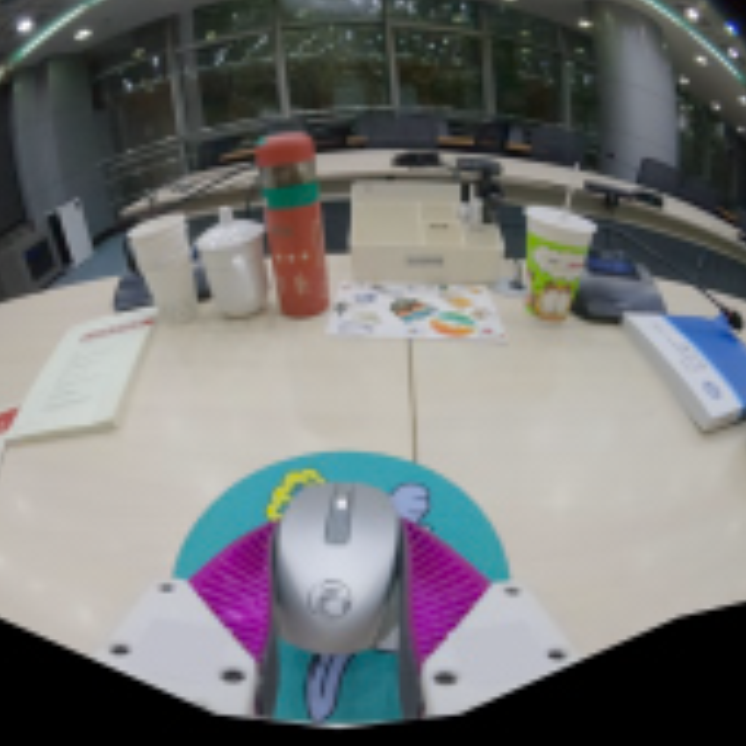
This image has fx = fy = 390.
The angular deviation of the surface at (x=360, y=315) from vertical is 90 deg.
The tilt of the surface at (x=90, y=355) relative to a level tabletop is 0 deg.
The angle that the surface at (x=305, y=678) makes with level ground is 6 deg.
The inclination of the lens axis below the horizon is 39 deg.
